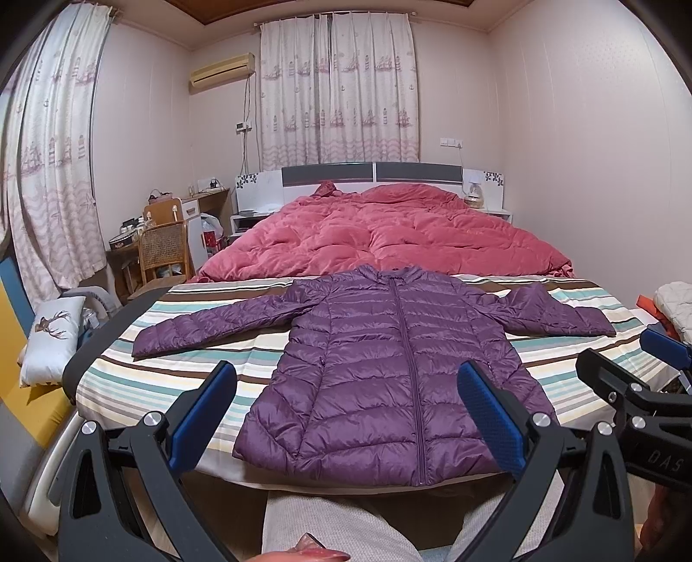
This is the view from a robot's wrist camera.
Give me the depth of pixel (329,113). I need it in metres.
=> 2.157
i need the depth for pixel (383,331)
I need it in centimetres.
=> 41.4
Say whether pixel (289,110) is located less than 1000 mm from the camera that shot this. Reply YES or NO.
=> NO
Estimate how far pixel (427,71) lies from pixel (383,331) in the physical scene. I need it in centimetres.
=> 286.7
